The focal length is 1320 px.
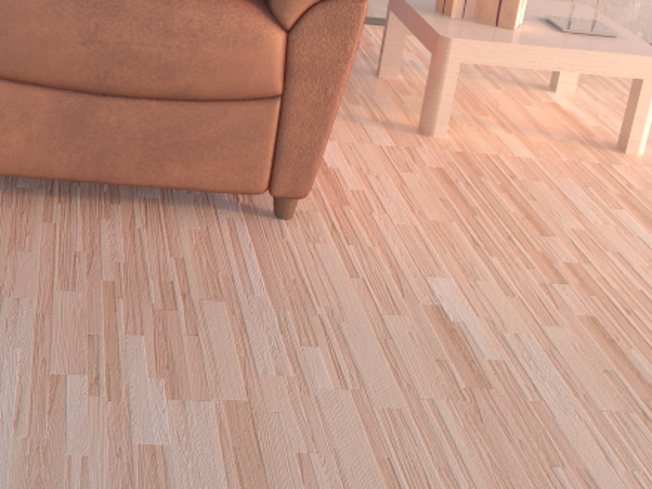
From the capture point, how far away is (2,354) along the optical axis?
1833 mm

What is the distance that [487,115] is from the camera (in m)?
3.36

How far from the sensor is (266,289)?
218 cm

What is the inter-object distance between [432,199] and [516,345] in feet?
2.08

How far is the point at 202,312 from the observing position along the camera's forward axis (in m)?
2.06

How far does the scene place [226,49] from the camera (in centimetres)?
228

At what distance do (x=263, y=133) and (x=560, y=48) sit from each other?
98 centimetres

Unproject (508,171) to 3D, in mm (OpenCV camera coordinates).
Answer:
(398, -161, 2953)

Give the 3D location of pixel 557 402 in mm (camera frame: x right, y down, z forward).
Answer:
(335, 229, 1977)

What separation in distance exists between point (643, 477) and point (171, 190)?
3.59 ft

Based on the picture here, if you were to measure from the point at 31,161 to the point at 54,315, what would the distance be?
453 millimetres

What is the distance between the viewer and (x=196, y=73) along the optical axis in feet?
7.52

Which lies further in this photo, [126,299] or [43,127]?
[43,127]

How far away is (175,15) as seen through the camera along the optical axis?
2248mm

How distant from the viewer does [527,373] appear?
205 cm

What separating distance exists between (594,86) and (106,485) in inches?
99.6

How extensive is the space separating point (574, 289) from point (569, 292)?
0.02 metres

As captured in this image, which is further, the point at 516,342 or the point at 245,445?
the point at 516,342

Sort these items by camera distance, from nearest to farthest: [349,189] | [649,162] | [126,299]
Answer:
[126,299] → [349,189] → [649,162]

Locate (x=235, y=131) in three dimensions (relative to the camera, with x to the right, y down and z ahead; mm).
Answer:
(-164, -204, 2369)

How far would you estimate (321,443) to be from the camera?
176 cm

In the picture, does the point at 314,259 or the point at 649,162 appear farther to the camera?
the point at 649,162

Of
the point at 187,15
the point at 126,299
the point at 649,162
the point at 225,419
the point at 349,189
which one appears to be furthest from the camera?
the point at 649,162
